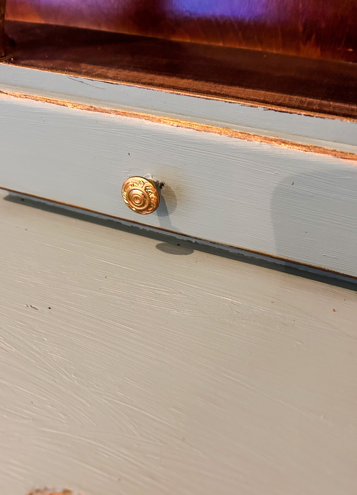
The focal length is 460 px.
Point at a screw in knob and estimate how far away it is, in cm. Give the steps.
Location: (140, 195)
Edge pixels: (124, 180), (156, 209)
Span in the image = sqrt((156 - 124)^2 + (209 - 180)^2) = 43 px
Actual span: about 2.5 cm
Distance from the camera = focal length * actual span / span in the image = 460 * 2.5 / 43 = 26.7 cm
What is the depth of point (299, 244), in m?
0.27
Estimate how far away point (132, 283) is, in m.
0.28
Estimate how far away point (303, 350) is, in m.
0.25
